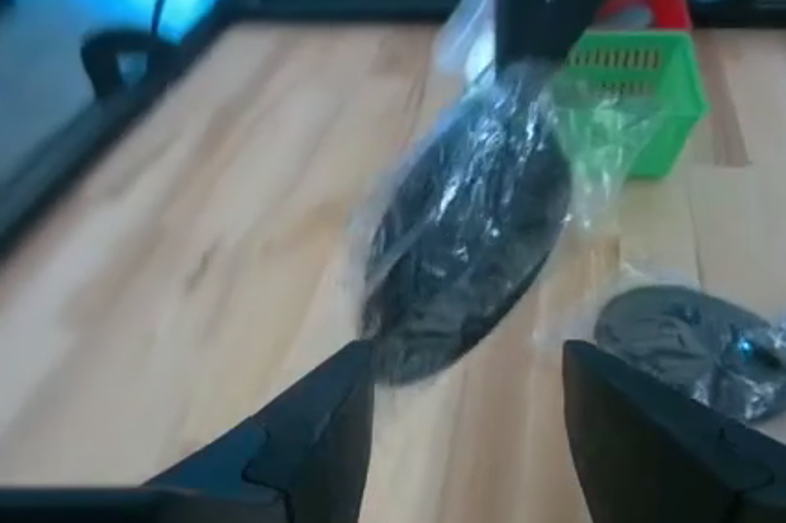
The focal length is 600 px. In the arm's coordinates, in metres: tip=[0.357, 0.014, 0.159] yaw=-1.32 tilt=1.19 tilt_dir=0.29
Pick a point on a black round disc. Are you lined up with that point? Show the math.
Black round disc: pixel (671, 329)
Where the gripper would land if lowered straight down: below the picture
Gap right in the picture ≈ 0.100 m
Gap up in the picture ≈ 0.134 m
Picture right, in the arm's axes = (cos(yaw), sin(yaw)) = (cos(-1.32), sin(-1.32)) = (0.248, -0.969)
Picture up, in the arm's axes = (-sin(yaw), cos(yaw)) = (0.969, 0.248)
Move = gap right × picture right + gap up × picture up = 0.100 × (0.248, -0.969) + 0.134 × (0.969, 0.248) = (0.155, -0.064) m
Goal = tip + move = (0.357, 0.014) + (0.155, -0.064) = (0.512, -0.050) m
Distance to move = √(0.155² + (-0.064)²) = 0.168 m
Lined up (within 0.02 m)? 0.168 ≥ 0.02, so no
